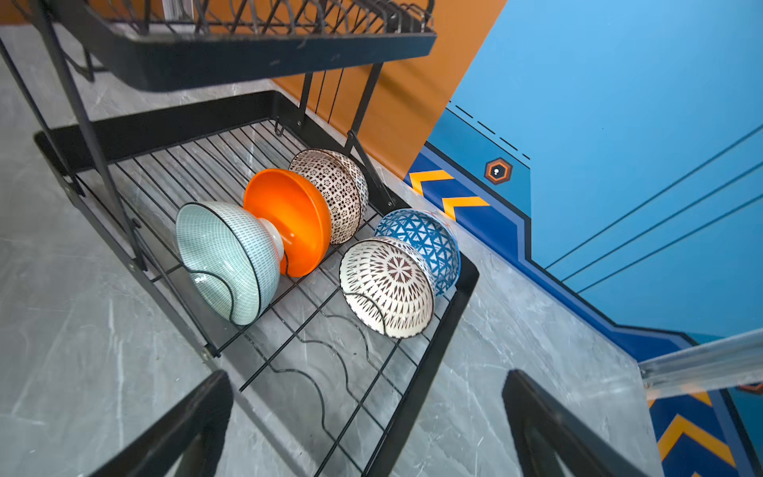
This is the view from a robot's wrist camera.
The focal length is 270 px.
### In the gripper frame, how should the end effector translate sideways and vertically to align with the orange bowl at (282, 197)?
101 millimeters left; 21 millimeters down

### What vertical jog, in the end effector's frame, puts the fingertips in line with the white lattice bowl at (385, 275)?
112 millimeters down

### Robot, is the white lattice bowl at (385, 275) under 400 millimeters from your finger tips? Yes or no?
yes

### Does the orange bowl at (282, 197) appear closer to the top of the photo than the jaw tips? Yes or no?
yes

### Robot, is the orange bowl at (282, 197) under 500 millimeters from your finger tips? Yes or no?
yes

